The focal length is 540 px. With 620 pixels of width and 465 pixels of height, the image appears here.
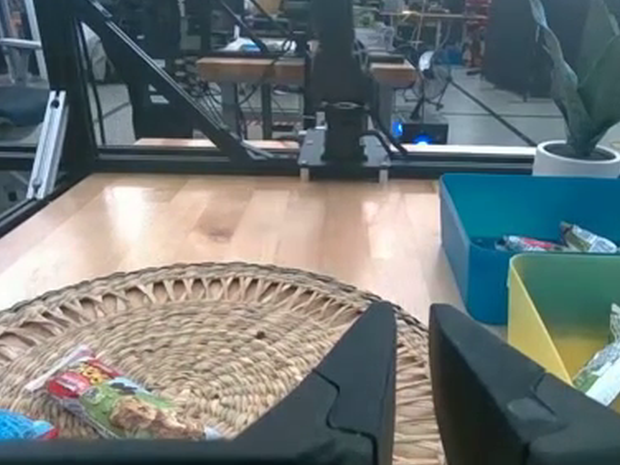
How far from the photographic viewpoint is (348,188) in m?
0.713

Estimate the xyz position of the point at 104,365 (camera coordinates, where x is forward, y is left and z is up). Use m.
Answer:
(0.341, 0.126, -0.083)

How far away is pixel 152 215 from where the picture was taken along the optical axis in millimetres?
634

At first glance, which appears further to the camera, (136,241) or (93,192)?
(93,192)

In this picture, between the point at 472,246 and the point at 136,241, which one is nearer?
the point at 472,246

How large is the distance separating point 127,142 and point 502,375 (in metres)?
0.854

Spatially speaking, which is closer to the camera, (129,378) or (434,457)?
(434,457)

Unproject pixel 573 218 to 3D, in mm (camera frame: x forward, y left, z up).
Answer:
(536, -280, 15)

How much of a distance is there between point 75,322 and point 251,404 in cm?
17.0

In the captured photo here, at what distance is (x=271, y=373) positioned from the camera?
1.178 feet

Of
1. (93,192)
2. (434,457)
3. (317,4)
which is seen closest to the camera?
(434,457)

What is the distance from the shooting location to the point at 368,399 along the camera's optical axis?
0.065 m

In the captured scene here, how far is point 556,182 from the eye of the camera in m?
0.526

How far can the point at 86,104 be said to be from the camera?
74.9 cm

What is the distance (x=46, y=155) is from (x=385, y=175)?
43.2cm

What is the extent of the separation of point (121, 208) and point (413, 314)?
1.278 ft

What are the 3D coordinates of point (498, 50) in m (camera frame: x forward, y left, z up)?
(4.673, -1.715, 1.652)

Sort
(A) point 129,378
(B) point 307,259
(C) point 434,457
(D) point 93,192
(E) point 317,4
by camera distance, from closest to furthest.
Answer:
1. (C) point 434,457
2. (A) point 129,378
3. (B) point 307,259
4. (E) point 317,4
5. (D) point 93,192

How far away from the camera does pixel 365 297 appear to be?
17.36 inches

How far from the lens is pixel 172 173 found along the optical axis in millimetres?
775

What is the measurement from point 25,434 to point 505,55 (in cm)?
508.3

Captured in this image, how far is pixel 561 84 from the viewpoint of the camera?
57.1 centimetres

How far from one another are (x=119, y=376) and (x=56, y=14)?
55.0cm
